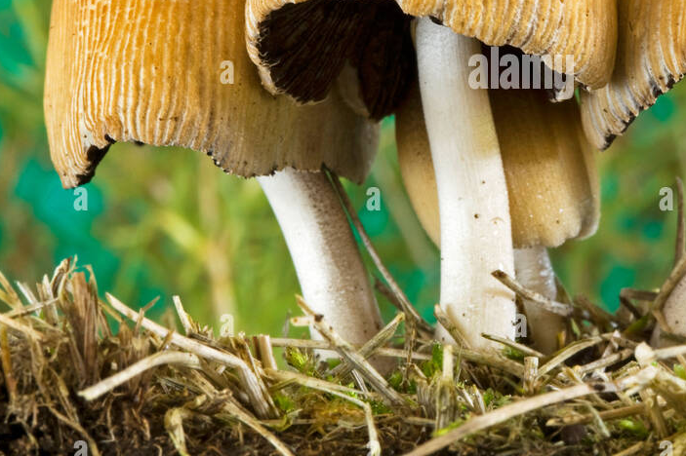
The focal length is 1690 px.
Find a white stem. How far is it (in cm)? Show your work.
Pixel: (466, 185)
Edge pixels: (441, 26), (487, 345)
Size in pixels = sqrt((487 - 441)**2 + (345 - 26)**2) = 322 px
Real size ~ 3.6 cm
Depth = focal length * real size / size in pixels = 1690 * 3.6 / 322 = 18.9 cm
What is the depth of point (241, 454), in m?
0.154
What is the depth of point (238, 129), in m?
0.183
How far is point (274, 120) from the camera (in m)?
0.188
